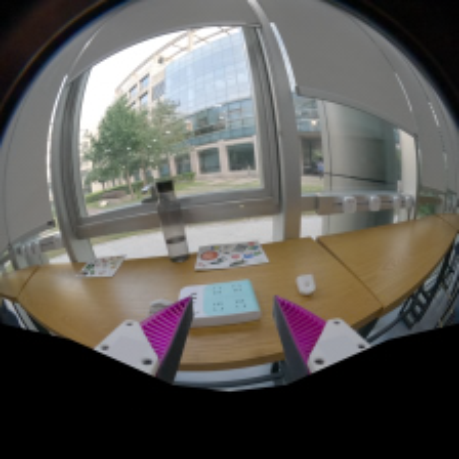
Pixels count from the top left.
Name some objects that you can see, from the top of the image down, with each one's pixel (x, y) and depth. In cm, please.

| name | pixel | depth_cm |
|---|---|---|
| green tree | [113, 150] | 56.1 |
| transparent grey water bottle | [169, 207] | 48.6 |
| sticker sheet | [248, 253] | 55.7 |
| sticker sheet | [99, 267] | 52.6 |
| white and blue power strip | [234, 302] | 32.3 |

